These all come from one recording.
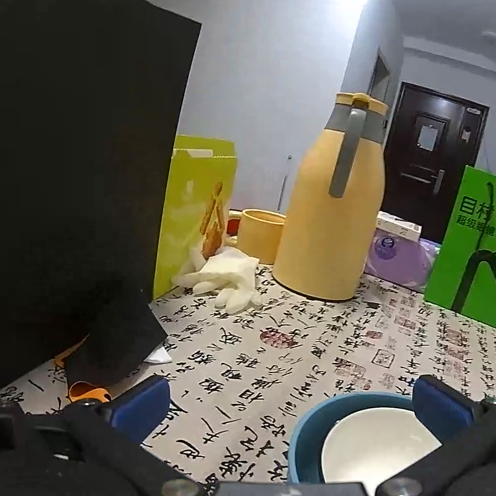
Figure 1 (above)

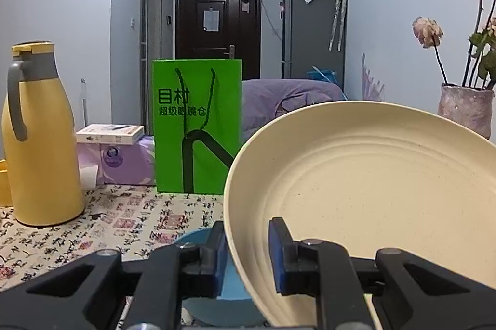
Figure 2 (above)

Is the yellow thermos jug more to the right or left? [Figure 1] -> Right
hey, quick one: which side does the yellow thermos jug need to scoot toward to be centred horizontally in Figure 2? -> Right
